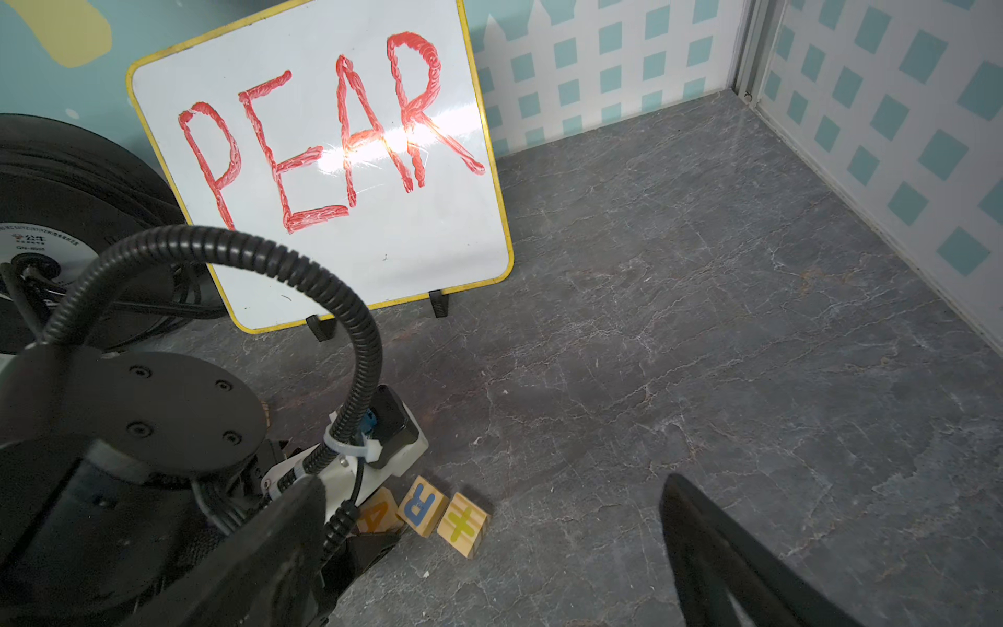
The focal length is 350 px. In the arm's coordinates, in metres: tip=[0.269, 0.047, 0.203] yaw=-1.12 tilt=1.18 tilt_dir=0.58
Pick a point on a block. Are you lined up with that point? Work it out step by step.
Block: at (465, 521)
Going straight down, the gripper lands at: (573, 573)
Offset right in the image ≈ -0.076 m
Offset up in the image ≈ 0.030 m
Image right, in the arm's axes = (cos(yaw), sin(yaw)) = (cos(-1.12), sin(-1.12)) = (0.436, -0.900)
Image up, in the arm's axes = (-sin(yaw), cos(yaw)) = (0.900, 0.436)
Move = offset right × image right + offset up × image up = -0.076 × (0.436, -0.900) + 0.030 × (0.900, 0.436) = (-0.006, 0.081) m
New position = tip + move = (0.269, 0.047) + (-0.006, 0.081) = (0.263, 0.128) m
Distance to move = √((-0.006)² + 0.081²) = 0.081 m
Lined up (within 0.02 m)? 0.081 ≥ 0.02, so no
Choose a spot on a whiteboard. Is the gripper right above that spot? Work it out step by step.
Whiteboard: at (235, 94)
Going straight down, the gripper lands at: (573, 573)
Offset right in the image ≈ -0.263 m
Offset up in the image ≈ 0.347 m
Image right, in the arm's axes = (cos(yaw), sin(yaw)) = (cos(-1.12), sin(-1.12)) = (0.436, -0.900)
Image up, in the arm's axes = (-sin(yaw), cos(yaw)) = (0.900, 0.436)
Move = offset right × image right + offset up × image up = -0.263 × (0.436, -0.900) + 0.347 × (0.900, 0.436) = (0.198, 0.388) m
New position = tip + move = (0.269, 0.047) + (0.198, 0.388) = (0.467, 0.435) m
Distance to move = √(0.198² + 0.388²) = 0.436 m
Lined up (within 0.02 m)? 0.436 ≥ 0.02, so no
